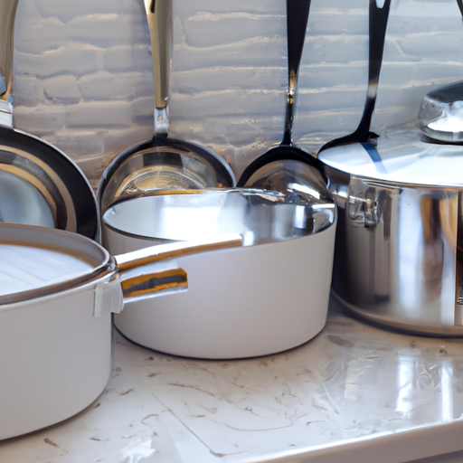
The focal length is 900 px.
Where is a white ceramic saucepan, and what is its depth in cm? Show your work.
Position in the image: (230, 279)
Opposite edges: (103, 243), (329, 272)
Size in the image = √((329 - 103)² + (272 - 243)²) = 228 px
Physical size ≈ 20.1 cm
Distance = focal length · physical size / size in the image = 900 · 20.1 / 228 = 79.3 cm
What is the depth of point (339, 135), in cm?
104.5
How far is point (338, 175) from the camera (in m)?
0.878
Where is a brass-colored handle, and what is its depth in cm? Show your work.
Position in the image: (174, 250)
Opposite edges: (116, 262), (241, 237)
Size in the image = √((241 - 116)² + (262 - 237)²) = 127 px
Physical size ≈ 9.7 cm
Distance = focal length · physical size / size in the image = 900 · 9.7 / 127 = 68.7 cm
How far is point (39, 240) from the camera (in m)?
0.729
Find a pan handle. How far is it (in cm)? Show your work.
Position in the image: (167, 278)
Opposite edges: (120, 283), (240, 234)
Size in the image = √((240 - 120)² + (283 - 234)²) = 130 px
Physical size ≈ 9.7 cm
Distance = focal length · physical size / size in the image = 900 · 9.7 / 130 = 67.2 cm
